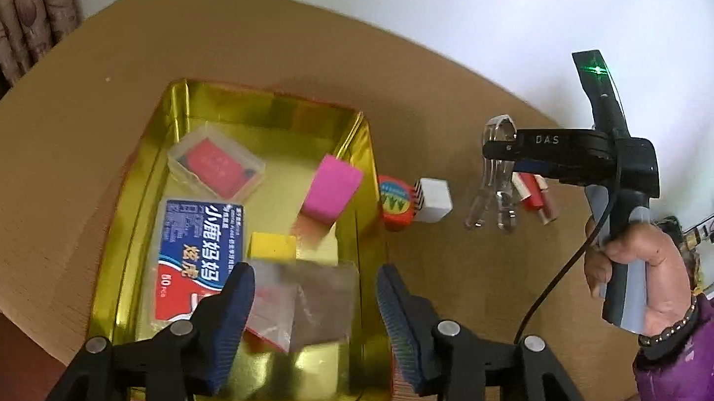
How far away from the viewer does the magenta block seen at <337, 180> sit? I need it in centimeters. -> 20.9 cm
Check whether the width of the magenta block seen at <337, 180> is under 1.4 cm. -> No
